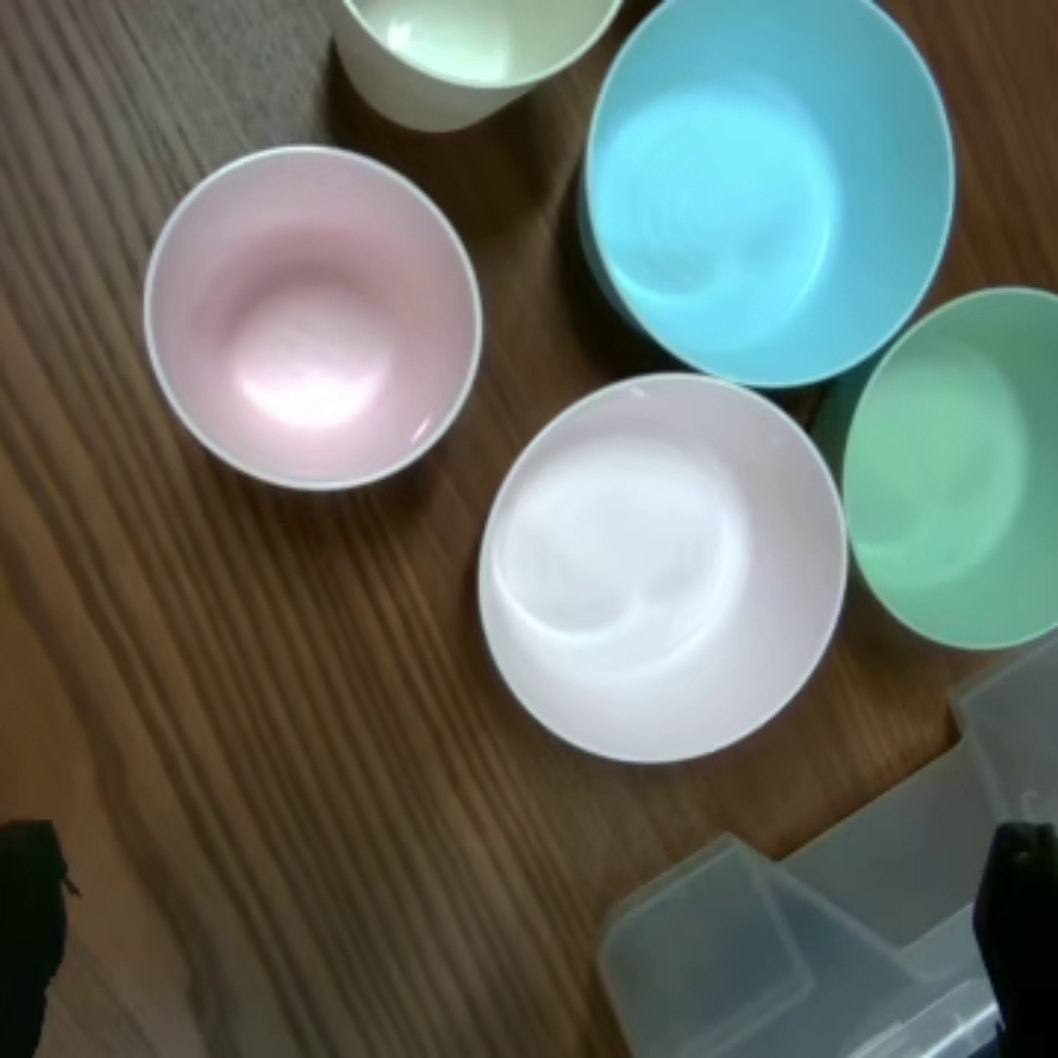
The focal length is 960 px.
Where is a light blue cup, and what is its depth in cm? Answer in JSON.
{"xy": [771, 174], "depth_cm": 32.4}
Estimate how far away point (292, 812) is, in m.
0.32
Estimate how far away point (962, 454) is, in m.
0.36
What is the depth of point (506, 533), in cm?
31.8
